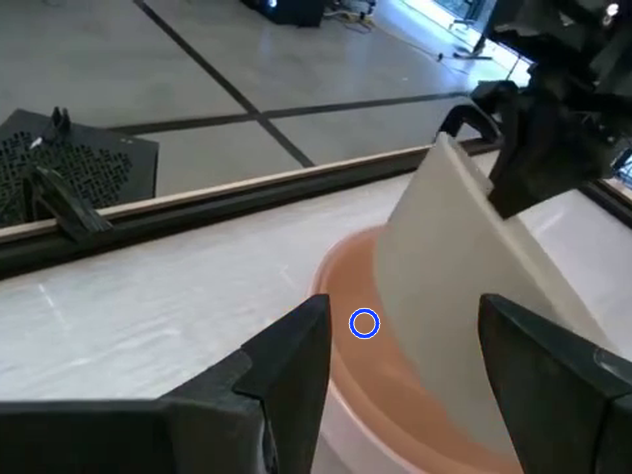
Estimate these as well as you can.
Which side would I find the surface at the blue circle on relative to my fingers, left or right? left
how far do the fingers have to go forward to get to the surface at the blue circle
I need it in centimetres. 15.9 centimetres
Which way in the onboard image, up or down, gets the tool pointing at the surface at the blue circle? down
